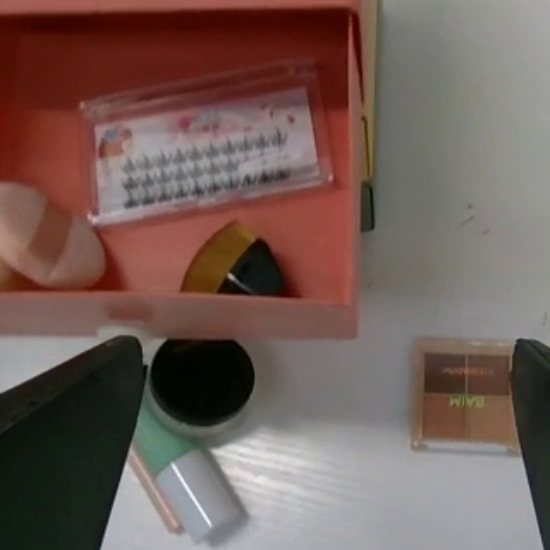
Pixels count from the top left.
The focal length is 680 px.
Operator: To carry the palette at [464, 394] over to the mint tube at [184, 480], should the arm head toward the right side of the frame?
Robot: No.
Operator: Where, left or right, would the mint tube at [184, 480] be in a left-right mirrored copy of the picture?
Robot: Right.
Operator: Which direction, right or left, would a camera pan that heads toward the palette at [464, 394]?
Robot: Right.
